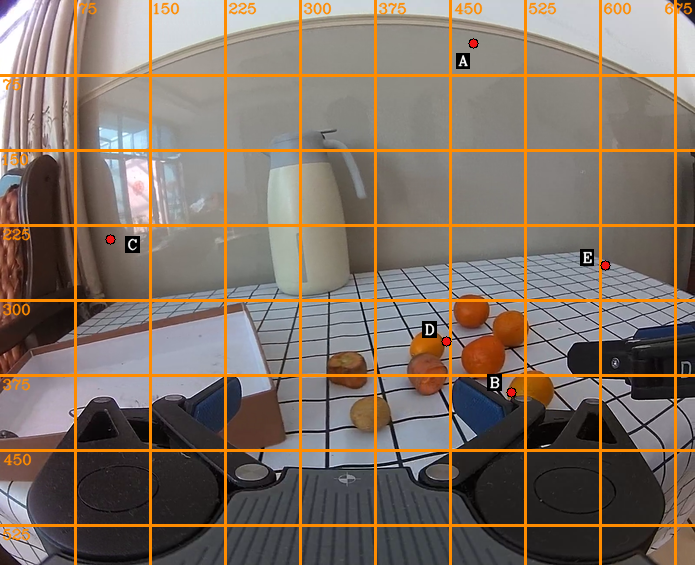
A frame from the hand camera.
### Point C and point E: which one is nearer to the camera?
Point E

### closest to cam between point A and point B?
Point B

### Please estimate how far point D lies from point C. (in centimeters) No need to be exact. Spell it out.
Seventy-six centimetres

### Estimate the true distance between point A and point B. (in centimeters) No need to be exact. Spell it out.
Seventy-three centimetres

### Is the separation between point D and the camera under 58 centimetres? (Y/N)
Y

